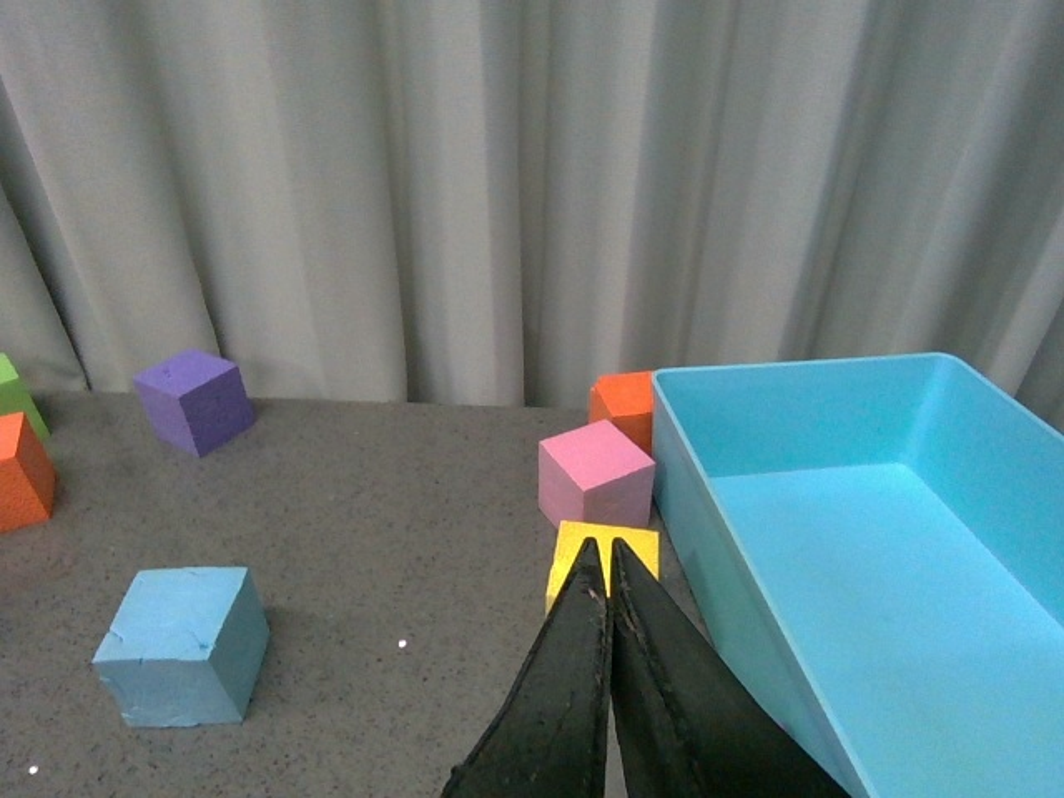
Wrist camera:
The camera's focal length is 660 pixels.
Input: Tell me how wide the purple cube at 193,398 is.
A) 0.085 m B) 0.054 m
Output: A
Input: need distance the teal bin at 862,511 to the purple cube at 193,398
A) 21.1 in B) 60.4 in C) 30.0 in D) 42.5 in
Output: A
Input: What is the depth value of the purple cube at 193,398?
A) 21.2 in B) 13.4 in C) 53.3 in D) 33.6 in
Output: A
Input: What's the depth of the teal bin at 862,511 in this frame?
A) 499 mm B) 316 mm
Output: A
